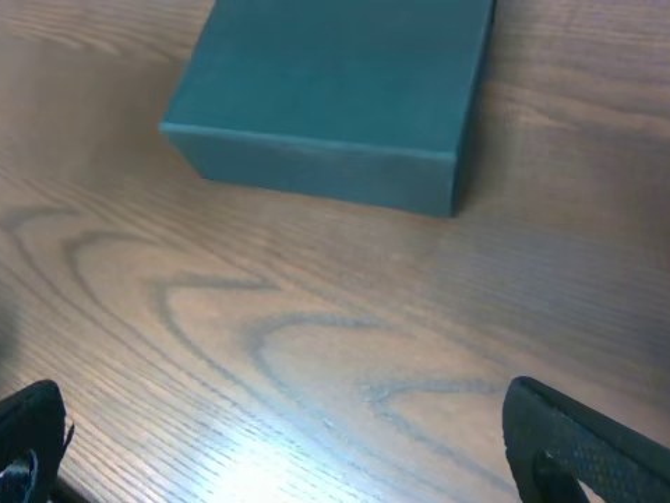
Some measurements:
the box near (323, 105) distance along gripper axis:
22.5 cm.
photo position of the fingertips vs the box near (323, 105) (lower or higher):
Lower.
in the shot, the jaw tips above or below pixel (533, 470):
Above.
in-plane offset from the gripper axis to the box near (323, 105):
2.8 cm right and 3.5 cm up.
